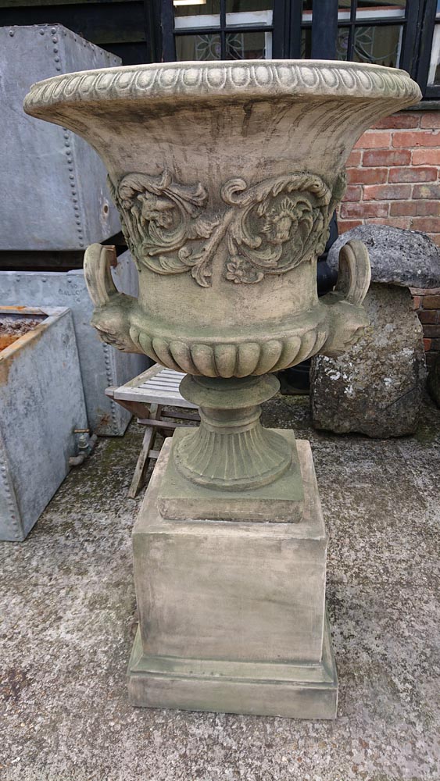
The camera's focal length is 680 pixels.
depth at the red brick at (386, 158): 3.03 meters
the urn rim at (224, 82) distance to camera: 1.14 meters
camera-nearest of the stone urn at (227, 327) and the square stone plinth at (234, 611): The stone urn
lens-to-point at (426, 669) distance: 1.75 meters
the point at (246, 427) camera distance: 1.68 meters
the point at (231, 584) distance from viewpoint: 1.62 meters
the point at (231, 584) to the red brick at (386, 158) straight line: 2.18 meters
